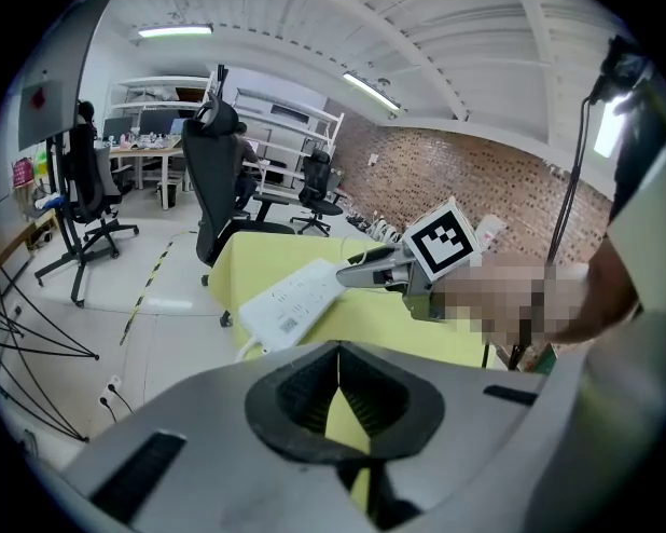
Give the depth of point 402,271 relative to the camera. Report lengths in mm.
202
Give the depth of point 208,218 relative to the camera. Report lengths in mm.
563
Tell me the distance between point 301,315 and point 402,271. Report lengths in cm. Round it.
15
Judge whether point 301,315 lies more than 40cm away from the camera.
No
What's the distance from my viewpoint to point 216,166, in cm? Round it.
57
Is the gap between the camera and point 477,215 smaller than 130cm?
No
